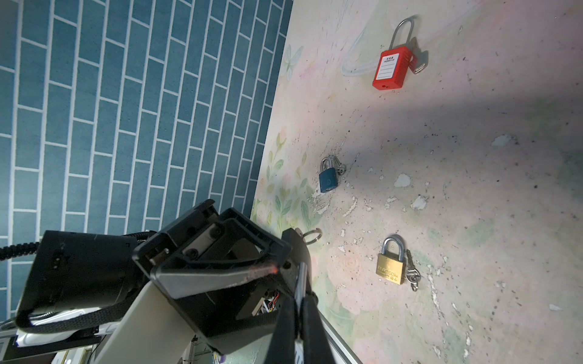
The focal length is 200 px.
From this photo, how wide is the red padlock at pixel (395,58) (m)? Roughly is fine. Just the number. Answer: 0.04
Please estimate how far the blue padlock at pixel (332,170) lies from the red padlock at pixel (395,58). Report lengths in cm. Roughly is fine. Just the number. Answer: 18
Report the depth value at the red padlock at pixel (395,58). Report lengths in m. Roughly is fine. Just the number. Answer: 0.28
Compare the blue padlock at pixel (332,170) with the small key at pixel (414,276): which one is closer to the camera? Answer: small key
